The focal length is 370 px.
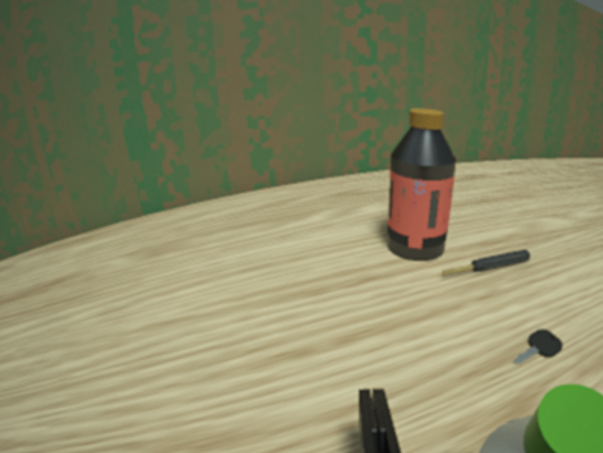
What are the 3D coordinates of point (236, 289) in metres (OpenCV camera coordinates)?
(-0.058, 0.055, 0.324)

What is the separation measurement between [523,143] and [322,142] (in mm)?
426

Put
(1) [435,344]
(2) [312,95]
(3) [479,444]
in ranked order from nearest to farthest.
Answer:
(3) [479,444], (1) [435,344], (2) [312,95]

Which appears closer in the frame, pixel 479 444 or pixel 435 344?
pixel 479 444

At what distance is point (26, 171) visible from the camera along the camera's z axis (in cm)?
42.6

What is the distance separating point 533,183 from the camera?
0.533 meters

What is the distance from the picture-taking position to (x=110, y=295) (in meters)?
0.334

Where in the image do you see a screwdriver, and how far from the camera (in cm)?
(492, 262), 31.2 cm

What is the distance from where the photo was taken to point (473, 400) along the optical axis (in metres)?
0.194

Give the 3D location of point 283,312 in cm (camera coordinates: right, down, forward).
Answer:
(-1.5, 6.8, 29.0)

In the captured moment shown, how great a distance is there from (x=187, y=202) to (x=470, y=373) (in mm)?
436

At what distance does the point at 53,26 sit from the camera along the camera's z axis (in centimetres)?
36.5

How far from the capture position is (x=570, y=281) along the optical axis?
0.291 meters

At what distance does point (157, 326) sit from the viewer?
28.7 centimetres

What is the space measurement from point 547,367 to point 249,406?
208 mm

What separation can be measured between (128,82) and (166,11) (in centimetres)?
10.2

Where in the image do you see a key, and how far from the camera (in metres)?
(541, 345), 0.221 metres

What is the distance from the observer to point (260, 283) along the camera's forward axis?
1.080 ft
